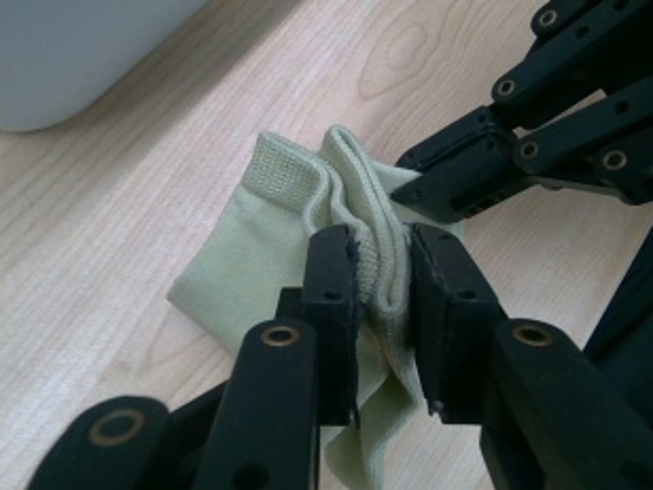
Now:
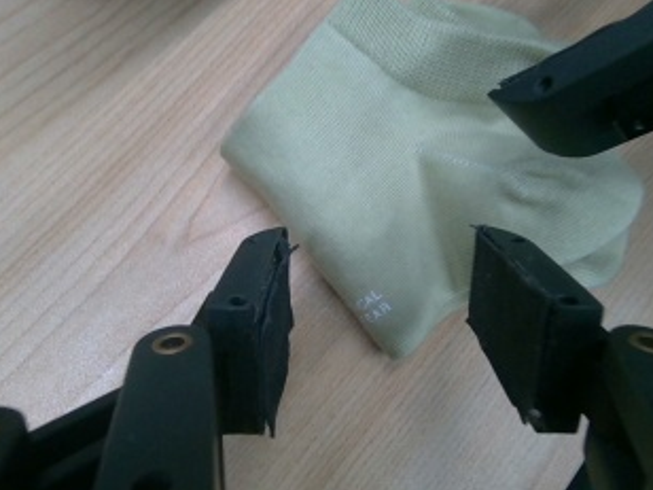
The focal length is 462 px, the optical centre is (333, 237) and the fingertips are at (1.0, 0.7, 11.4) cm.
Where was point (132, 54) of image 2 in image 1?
[83, 192]
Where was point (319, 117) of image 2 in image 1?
[245, 273]
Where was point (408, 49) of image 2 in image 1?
[315, 196]
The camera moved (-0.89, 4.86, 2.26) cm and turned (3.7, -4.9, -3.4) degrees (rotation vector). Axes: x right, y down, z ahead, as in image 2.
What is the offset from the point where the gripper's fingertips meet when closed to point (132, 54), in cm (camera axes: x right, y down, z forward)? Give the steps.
Match in image 1: (83, 192)
Lens distortion: small
Corrected for the turn = (83, 192) rotated by (-3.7, 4.9, 3.4) degrees = (135, 210)
Parallax in y = 210 − 54 = 156 px
Pixels from centre = 210 − 237 = -27 px
Depth = (focal length × move down − pixels from centre × move ahead) ÷ parallax = (462 × 4.86 − (-27) × 2.26) ÷ 156 = (2245.32 − (-61.02)) ÷ 156 = 2306.34 ÷ 156 = 14.8 cm
Right of the camera = (x − centre x) × depth ÷ focal length = (132 − 333) × 14.8 ÷ 462 = -6.4 cm
Down from the camera = (y − centre y) × depth ÷ focal length = (54 − 237) × 14.8 ÷ 462 = -5.9 cm
Offset = (right, down, depth) − fingertips = (-6.4, -5.9, 14.8) − (1.0, 0.7, 11.4) = (-7.4, -6.6, 3.4) cm
Between the fingers? no
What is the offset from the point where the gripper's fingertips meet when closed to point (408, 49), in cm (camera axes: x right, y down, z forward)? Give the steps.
Match in image 1: (315, 196)
Lens distortion: small
Corrected for the turn = (315, 196) rotated by (-3.7, 4.9, 3.4) degrees = (356, 226)
Parallax in y = 226 − 49 = 177 px
Pixels from centre = 226 − 237 = -11 px
Depth = (focal length × move down − pixels from centre × move ahead) ÷ parallax = (462 × 4.86 − (-11) × 2.26) ÷ 177 = (2245.32 − (-24.86)) ÷ 177 = 2270.18 ÷ 177 = 12.8 cm
Right of the camera = (x − centre x) × depth ÷ focal length = (408 − 333) × 12.8 ÷ 462 = 2.1 cm
Down from the camera = (y − centre y) × depth ÷ focal length = (49 − 237) × 12.8 ÷ 462 = -5.2 cm
Offset = (right, down, depth) − fingertips = (2.1, -5.2, 12.8) − (1.0, 0.7, 11.4) = (1.1, -5.9, 1.4) cm
Between the fingers? no
